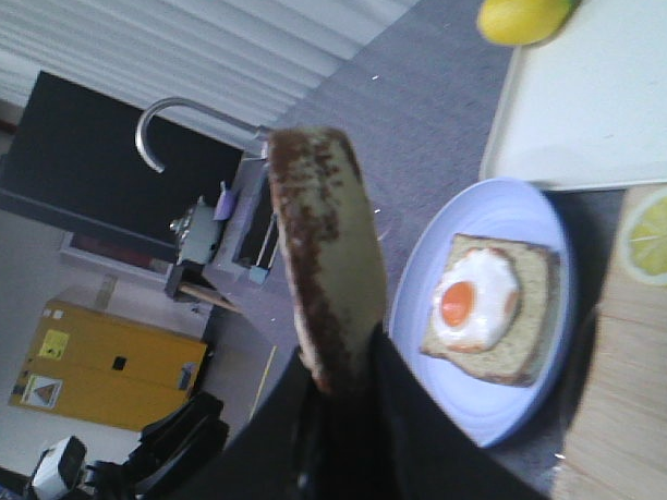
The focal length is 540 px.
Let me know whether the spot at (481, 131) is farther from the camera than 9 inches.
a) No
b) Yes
b
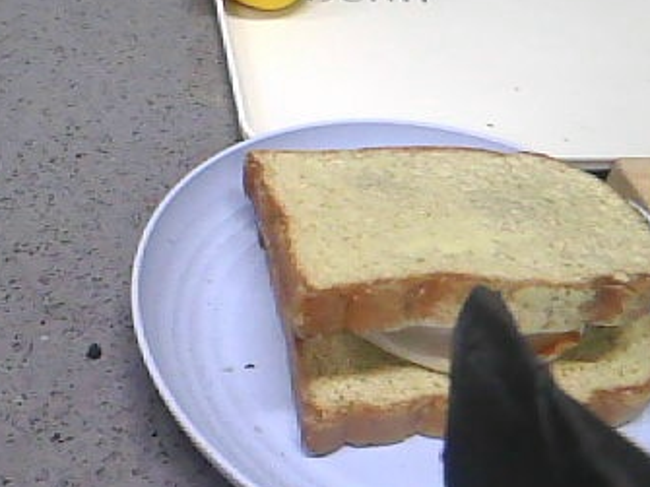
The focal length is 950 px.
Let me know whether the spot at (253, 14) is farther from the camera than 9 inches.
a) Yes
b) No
a
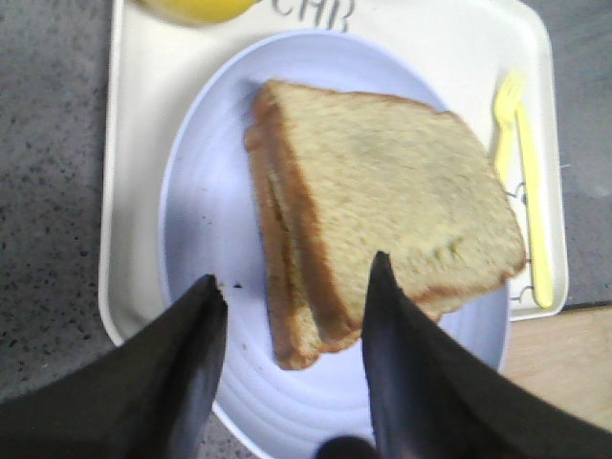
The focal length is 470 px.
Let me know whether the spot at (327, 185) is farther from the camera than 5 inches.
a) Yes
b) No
a
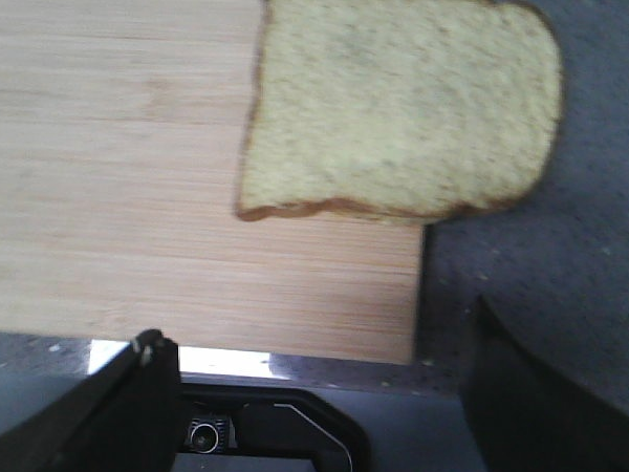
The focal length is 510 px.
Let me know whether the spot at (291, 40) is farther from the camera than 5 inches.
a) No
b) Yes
b
